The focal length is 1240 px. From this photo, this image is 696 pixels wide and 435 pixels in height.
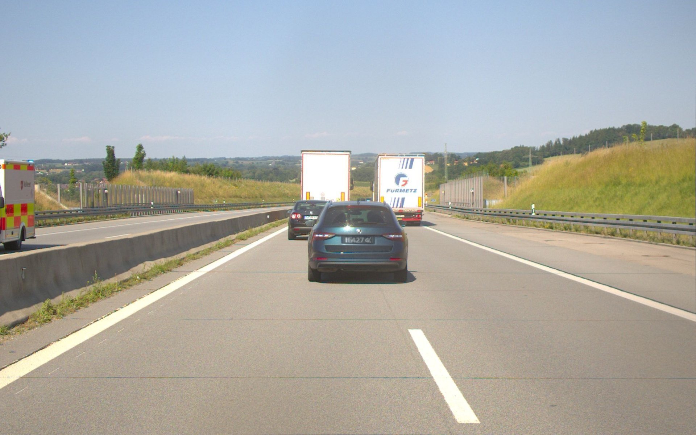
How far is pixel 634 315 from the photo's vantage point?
16405mm

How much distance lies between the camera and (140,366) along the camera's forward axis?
11.2m

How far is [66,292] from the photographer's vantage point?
1693cm

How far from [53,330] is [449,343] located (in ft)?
15.0

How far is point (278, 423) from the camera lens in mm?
8400

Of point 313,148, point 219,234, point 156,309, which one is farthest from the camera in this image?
point 313,148

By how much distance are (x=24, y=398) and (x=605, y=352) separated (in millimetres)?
5859

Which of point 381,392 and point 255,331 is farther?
point 255,331

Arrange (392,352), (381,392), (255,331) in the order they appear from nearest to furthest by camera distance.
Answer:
(381,392), (392,352), (255,331)

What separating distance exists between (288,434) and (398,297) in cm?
1142

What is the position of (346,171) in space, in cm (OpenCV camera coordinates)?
(2, -211, 6375)

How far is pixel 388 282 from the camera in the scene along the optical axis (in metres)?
22.4

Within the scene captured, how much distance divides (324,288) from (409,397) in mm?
11296

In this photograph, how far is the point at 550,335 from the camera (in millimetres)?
13807

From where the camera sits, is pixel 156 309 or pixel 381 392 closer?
pixel 381 392

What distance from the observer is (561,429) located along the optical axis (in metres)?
8.26

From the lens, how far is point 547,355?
40.3ft

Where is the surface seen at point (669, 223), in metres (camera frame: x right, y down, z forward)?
(11.06, 0.35, 42.38)

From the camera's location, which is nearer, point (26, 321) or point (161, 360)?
point (161, 360)

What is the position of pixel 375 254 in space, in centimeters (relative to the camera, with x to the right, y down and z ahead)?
(48, 67, 2018)

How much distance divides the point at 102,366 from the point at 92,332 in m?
2.95

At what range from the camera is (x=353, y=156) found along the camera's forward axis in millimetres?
63704

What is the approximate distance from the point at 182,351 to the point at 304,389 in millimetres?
2699
